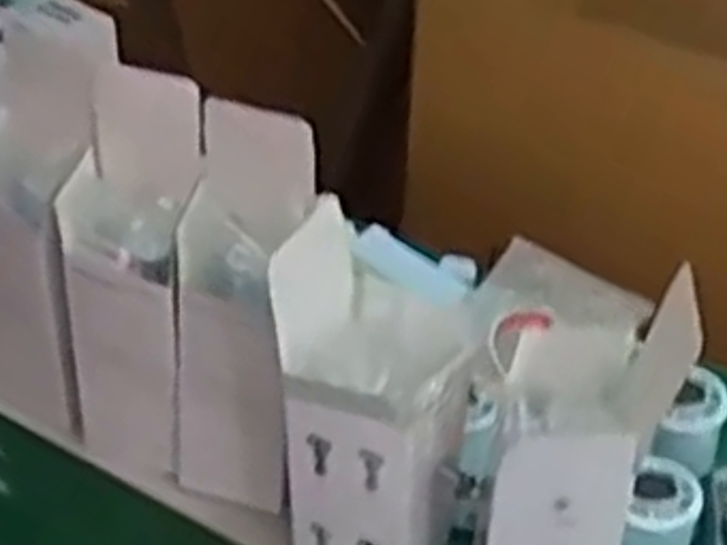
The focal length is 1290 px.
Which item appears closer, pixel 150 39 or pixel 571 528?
pixel 571 528

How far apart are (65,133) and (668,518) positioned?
0.427 m

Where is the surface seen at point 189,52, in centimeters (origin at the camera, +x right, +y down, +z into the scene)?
(-23.9, -29.9, 181.1)

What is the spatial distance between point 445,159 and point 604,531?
0.552 metres

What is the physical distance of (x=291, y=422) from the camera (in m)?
0.685

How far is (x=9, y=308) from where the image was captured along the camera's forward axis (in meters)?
0.844

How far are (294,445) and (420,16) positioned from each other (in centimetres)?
48.7

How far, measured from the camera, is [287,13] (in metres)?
1.831

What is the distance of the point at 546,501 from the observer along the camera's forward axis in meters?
0.645

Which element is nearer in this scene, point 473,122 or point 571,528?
point 571,528

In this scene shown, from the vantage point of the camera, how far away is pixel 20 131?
2.665ft

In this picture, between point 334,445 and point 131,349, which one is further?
point 131,349

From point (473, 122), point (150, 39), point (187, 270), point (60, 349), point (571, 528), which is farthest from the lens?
point (150, 39)

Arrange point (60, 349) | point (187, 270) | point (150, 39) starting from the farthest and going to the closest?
point (150, 39) > point (60, 349) > point (187, 270)

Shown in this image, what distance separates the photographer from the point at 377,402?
0.656 m

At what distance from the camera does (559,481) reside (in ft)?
2.102

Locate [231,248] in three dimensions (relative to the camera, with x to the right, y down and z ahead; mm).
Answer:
(-77, -13, 762)

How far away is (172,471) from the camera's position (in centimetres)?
83.4

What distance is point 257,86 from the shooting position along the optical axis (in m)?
1.870

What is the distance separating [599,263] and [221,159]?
54.7cm

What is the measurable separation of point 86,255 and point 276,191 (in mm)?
118

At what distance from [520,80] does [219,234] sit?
46.8 centimetres

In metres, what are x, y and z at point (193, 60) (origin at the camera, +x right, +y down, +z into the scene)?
(-0.234, -0.288, 1.817)
